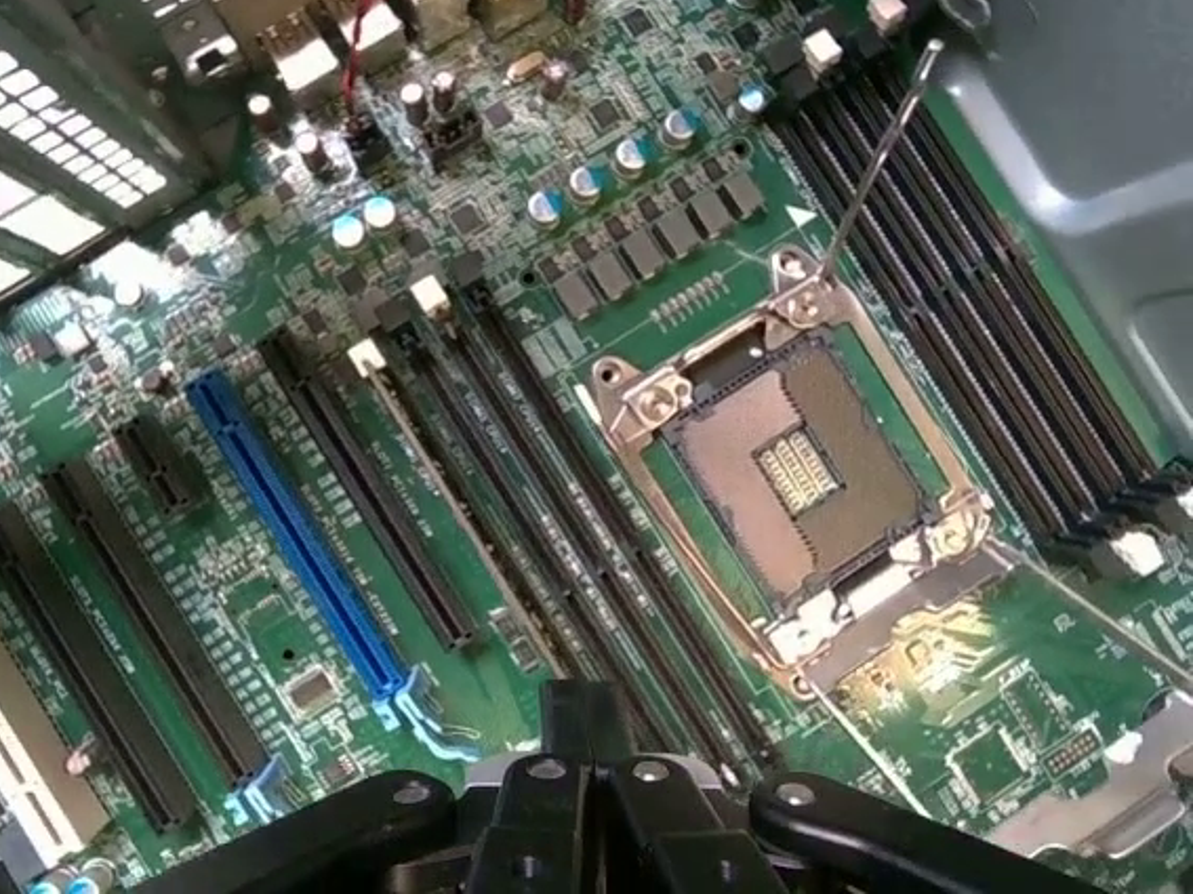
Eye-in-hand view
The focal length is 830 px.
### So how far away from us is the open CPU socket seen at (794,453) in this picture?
It's roughly 21.7 cm from the lens.

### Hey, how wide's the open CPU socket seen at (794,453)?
About 7.7 cm, judging by the image.

